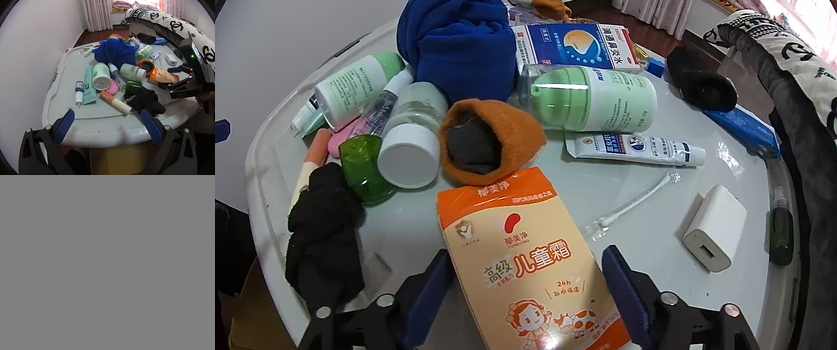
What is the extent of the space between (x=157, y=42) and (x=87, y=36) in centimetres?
156.1

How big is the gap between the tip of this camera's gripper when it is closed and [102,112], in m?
0.063

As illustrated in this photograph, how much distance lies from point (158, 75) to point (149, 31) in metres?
0.737

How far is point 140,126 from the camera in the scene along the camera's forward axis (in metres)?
0.158

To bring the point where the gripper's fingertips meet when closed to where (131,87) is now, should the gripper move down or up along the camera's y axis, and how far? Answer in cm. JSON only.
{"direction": "up", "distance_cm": 3.4}

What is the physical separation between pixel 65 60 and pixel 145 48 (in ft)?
1.134

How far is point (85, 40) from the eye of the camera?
1.374 m

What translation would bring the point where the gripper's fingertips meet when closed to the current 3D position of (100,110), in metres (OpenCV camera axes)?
(-0.018, 0.019, 0.061)

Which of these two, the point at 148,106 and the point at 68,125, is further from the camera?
the point at 148,106

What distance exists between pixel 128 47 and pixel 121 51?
0.031 m

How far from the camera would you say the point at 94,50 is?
252mm

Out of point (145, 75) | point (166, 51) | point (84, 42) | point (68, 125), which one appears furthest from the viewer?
point (84, 42)

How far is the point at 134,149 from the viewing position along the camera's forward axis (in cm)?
37.0

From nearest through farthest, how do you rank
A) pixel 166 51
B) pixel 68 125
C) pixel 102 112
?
pixel 68 125 → pixel 102 112 → pixel 166 51

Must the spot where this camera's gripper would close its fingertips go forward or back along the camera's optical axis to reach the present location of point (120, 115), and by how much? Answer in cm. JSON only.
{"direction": "forward", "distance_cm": 4.9}

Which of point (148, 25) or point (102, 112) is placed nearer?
point (102, 112)

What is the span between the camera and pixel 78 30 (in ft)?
3.985

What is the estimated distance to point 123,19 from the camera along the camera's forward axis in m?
0.988

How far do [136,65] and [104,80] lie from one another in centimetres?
14.7

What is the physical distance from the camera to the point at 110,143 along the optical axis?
14.4 centimetres

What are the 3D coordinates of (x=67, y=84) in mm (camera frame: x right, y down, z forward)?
(-138, -11, 255)

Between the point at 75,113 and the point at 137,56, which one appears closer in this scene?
the point at 75,113

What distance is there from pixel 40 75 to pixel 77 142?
55.4cm

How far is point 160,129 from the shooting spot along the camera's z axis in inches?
2.38

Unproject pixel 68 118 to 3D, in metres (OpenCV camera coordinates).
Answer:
(-0.049, 0.039, 0.089)

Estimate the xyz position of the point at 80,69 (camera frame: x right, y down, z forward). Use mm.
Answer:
(-103, -69, 291)

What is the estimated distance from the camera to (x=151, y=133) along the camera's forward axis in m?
0.072
